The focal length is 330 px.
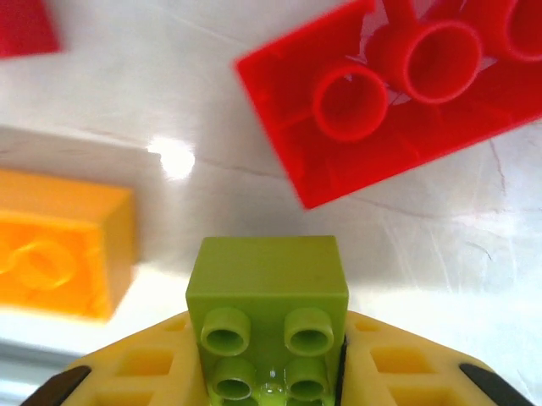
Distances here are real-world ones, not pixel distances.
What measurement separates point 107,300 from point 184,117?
5.1 cm

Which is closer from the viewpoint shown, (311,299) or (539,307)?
(311,299)

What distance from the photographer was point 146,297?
0.373 ft

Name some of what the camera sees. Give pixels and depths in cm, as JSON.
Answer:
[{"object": "lime green brick", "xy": [267, 288], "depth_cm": 6.8}]

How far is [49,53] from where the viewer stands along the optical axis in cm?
7.7

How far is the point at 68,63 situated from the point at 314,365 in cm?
8.9

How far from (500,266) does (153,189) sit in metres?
0.106

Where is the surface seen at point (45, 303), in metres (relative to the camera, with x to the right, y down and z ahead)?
(-0.058, 0.026, 0.087)

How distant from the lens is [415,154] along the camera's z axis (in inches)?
2.43

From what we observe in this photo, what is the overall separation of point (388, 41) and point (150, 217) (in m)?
0.076

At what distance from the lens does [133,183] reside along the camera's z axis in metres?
0.093

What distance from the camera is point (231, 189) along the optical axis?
9.2 centimetres

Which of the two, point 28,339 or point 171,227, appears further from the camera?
point 28,339

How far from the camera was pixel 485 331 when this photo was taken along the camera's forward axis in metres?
0.113

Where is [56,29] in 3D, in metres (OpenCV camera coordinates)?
(-0.048, -0.040, 0.075)

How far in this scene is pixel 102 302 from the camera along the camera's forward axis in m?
0.085

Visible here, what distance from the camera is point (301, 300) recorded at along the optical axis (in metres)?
0.066
